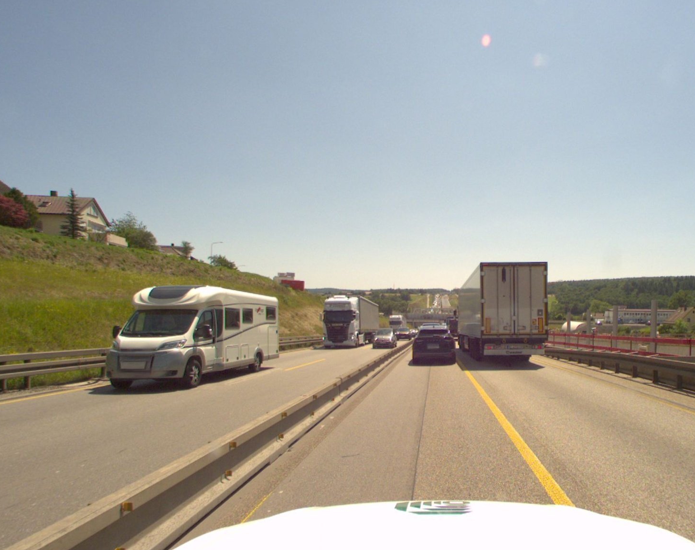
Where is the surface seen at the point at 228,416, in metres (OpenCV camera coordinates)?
(-1.97, 2.43, 8.27)

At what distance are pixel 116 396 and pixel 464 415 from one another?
8114 millimetres

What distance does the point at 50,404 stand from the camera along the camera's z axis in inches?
408

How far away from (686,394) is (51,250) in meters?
52.6

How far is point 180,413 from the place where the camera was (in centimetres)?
863

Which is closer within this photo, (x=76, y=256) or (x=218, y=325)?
(x=218, y=325)

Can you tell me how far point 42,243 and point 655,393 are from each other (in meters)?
53.0

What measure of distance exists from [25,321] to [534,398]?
18745 millimetres

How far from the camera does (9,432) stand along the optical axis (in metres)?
7.70

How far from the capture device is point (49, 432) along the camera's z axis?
7579 mm

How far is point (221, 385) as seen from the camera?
12.8 meters

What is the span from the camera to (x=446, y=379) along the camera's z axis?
12657 millimetres

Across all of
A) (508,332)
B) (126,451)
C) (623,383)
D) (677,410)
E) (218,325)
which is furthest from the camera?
(508,332)

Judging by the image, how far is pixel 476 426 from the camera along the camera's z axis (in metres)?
6.50

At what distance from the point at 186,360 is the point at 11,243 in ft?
133

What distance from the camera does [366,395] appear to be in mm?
10079

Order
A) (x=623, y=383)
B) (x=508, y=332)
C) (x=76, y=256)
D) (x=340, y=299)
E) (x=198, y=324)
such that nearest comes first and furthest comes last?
(x=623, y=383) < (x=198, y=324) < (x=508, y=332) < (x=340, y=299) < (x=76, y=256)

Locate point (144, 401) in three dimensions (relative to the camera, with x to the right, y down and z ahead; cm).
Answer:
(-406, 263, 1021)

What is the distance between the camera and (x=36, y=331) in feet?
63.8

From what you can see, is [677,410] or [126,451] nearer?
[126,451]

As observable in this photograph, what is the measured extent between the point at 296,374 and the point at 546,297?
31.2 feet

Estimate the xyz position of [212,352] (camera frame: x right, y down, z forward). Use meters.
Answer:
(-3.62, 2.17, 13.64)
